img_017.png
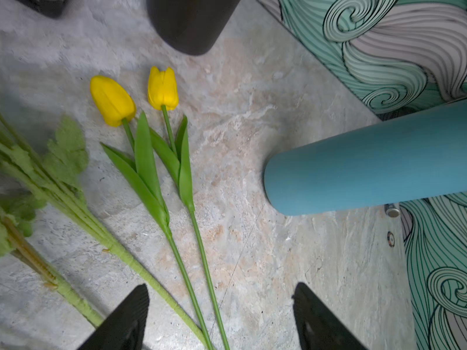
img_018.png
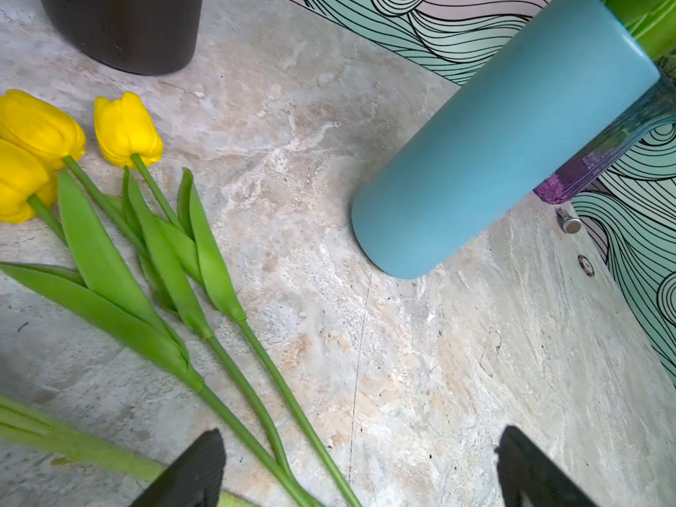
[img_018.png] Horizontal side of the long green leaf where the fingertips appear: right
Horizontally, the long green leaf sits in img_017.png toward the left.
